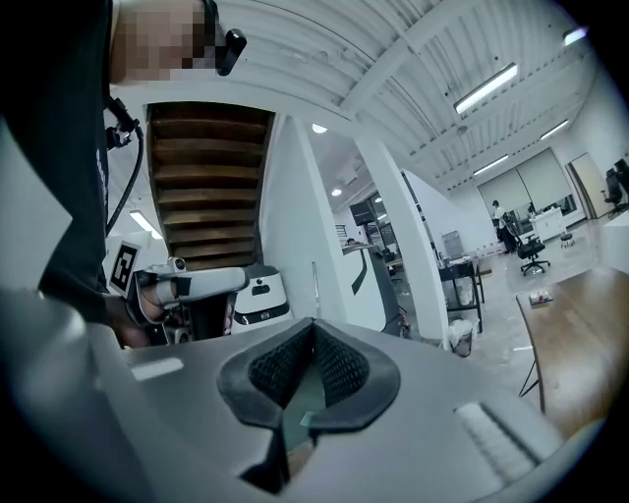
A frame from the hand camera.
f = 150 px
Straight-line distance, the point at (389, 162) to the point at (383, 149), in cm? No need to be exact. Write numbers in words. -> Twenty-one centimetres.
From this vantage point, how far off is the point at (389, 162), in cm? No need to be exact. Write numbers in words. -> One hundred thirty-four centimetres.
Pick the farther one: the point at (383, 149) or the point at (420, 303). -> The point at (383, 149).
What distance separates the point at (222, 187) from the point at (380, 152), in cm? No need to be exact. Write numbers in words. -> One hundred eighty-three centimetres.
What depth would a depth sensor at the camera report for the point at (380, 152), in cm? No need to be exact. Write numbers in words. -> One hundred thirty-six centimetres.
